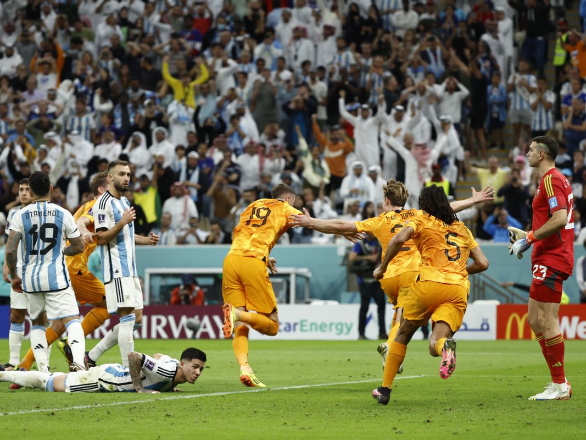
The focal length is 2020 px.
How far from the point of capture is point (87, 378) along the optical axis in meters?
19.8

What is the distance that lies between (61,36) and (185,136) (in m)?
9.22

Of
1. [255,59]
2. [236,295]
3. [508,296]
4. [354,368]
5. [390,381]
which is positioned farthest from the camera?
[255,59]

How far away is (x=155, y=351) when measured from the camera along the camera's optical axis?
35.7 metres

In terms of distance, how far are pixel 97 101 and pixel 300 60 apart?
5680 millimetres

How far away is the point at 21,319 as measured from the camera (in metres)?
23.4

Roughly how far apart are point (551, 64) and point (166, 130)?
35.6ft

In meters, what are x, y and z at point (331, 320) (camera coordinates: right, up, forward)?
(0.88, -2.28, 45.65)

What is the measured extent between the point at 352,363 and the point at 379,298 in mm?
12542

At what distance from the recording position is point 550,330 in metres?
18.9

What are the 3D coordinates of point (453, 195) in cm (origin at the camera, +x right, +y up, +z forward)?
(389, 59, 4871)

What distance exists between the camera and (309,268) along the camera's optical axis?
47812 millimetres

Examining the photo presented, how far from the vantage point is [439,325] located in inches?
735

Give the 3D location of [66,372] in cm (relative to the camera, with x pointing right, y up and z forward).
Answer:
(-285, -192, 2543)

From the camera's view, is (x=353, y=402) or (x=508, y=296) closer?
(x=353, y=402)

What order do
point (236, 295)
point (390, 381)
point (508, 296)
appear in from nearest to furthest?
point (390, 381), point (236, 295), point (508, 296)

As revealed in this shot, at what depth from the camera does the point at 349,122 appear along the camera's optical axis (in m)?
51.2

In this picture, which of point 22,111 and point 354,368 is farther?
point 22,111

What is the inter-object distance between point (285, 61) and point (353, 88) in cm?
298

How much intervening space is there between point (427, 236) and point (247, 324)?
3.96 m

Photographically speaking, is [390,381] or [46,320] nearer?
[390,381]

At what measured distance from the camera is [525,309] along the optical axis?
4324cm

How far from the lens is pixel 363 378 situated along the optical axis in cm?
2439
